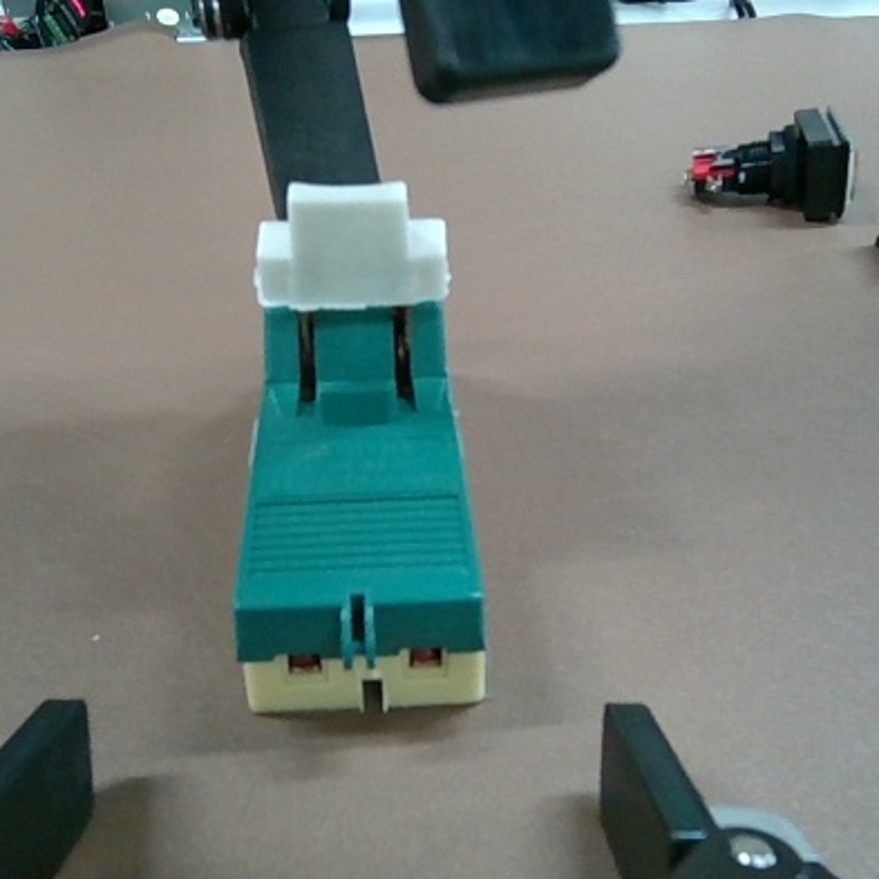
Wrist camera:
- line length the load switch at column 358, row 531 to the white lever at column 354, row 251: 0.061 m
